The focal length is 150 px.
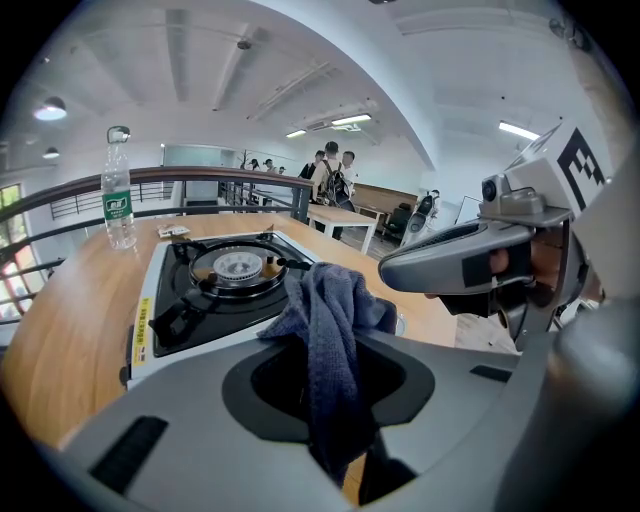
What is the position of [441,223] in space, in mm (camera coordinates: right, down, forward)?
(2883, -766, 3018)

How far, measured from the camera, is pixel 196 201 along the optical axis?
153.38 inches

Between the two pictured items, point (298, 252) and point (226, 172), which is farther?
point (226, 172)

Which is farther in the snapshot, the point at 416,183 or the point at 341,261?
the point at 416,183

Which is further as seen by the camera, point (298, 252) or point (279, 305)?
point (298, 252)

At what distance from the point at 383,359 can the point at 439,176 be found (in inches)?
171.20

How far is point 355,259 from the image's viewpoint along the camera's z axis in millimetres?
484

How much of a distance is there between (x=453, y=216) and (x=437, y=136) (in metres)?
1.804

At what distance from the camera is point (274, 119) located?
3.972m

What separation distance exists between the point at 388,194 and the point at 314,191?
2.965 m

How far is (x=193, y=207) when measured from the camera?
0.663 metres

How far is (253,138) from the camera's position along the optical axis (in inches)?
168.40

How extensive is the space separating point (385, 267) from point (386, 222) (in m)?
4.329

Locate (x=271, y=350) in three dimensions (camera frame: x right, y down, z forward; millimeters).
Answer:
(-27, 53, 74)

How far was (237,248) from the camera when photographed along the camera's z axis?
232 mm

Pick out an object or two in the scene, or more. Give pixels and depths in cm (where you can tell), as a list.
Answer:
- stove [216, 284]: 14.5 cm
- cloth [335, 321]: 8.6 cm
- plastic water bottle [118, 199]

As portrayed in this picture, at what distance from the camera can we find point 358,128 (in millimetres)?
3101

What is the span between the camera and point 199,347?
3.31 inches
